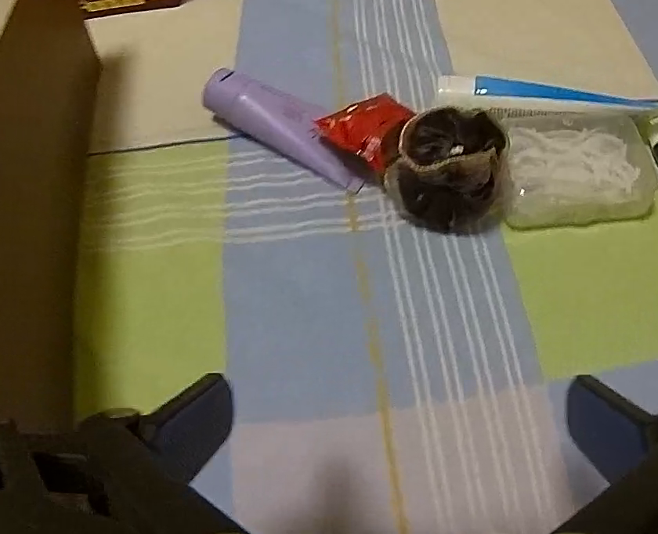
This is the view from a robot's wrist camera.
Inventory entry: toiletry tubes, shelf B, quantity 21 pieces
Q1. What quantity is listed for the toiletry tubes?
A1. 21 pieces

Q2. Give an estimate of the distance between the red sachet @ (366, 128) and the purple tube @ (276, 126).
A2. 2.1 inches

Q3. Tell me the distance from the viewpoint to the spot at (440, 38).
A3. 14.7 inches

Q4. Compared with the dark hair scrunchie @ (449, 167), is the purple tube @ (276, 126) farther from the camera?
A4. yes

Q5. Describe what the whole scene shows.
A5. A purple tube, a shiny red packet, a dark brown rounded bundle, a white and blue tube and a clear box holding white items lie close together on a patterned cloth. Two dark gripper jaws reach in from the bottom corners. A brown surface runs along the left edge.

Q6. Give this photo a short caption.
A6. A few small personal items lie in a cluster beyond a pair of open gripper jaws.

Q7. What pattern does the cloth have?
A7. It has large blocks of blue, green and beige crossed by thin white and yellow stripes.

